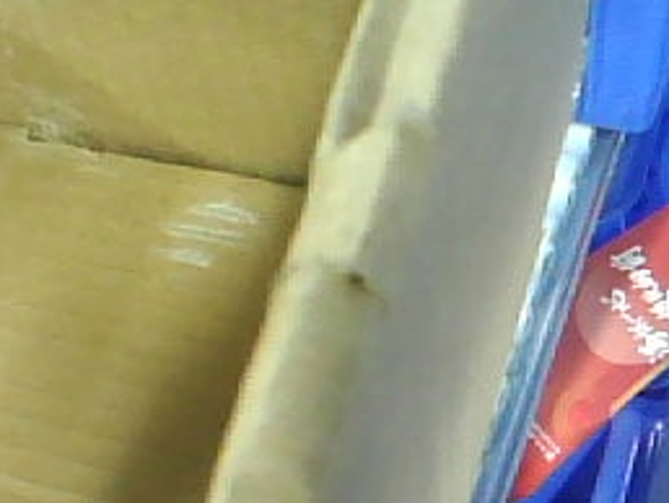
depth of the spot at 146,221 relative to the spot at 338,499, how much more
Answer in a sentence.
Depth difference is 251 millimeters.
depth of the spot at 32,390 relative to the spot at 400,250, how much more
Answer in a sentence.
Depth difference is 219 millimeters.
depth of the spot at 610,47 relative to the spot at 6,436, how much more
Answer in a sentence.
Depth difference is 182 millimeters.
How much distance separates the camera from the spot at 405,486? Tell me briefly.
Somewhere near 137 millimeters.
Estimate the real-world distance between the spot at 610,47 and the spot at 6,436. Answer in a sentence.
It's about 286 millimeters.
